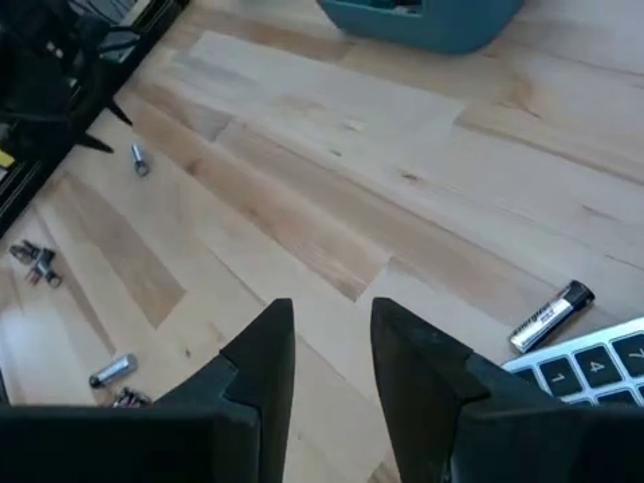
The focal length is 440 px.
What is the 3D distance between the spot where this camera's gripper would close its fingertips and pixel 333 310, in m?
0.211

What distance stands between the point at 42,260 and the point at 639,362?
590mm

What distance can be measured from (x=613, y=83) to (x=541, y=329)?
17.3 cm

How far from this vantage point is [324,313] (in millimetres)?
321

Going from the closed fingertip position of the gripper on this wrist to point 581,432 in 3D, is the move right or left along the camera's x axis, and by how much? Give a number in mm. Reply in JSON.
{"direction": "right", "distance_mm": 21}

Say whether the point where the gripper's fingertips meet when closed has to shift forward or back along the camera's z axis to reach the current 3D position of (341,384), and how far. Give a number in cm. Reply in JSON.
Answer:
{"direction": "forward", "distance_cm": 18.2}

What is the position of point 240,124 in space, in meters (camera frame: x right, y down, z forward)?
(-0.089, -0.128, 0.467)

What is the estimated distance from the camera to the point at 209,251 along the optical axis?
0.405 m

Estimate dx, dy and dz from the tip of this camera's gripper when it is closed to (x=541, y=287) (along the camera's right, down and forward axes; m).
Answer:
(0.125, 0.008, 0.153)

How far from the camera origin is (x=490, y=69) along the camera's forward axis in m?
0.347

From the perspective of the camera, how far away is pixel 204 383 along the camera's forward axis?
0.064m

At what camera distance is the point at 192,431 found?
0.113ft

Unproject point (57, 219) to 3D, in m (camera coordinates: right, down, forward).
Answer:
(-0.367, -0.031, 0.571)

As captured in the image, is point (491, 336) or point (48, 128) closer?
point (491, 336)

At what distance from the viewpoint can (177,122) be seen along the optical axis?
530 mm

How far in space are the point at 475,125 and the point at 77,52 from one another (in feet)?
1.258

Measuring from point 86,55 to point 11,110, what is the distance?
10.1cm

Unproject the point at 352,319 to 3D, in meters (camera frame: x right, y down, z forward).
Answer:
(0.021, 0.055, 0.308)

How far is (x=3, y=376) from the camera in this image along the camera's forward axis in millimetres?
471

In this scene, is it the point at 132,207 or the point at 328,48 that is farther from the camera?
the point at 132,207

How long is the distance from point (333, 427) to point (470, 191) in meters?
0.184

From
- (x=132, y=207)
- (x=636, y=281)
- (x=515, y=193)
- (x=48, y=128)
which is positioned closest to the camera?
(x=636, y=281)

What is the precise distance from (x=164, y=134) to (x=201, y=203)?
5.97 inches

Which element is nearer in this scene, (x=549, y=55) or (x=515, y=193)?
(x=515, y=193)

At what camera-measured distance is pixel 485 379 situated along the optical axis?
6.7cm

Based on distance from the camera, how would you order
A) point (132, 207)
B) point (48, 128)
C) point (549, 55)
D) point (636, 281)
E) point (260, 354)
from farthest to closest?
point (132, 207) → point (48, 128) → point (549, 55) → point (636, 281) → point (260, 354)

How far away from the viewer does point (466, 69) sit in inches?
14.10
